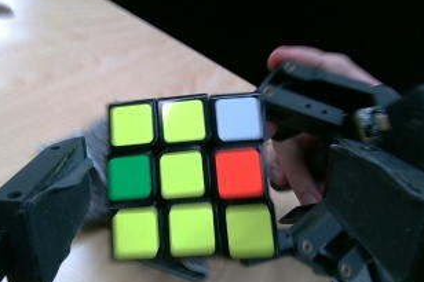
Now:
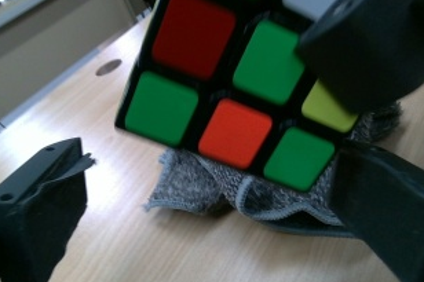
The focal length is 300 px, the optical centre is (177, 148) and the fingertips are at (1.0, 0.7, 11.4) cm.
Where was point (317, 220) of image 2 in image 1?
[182, 264]
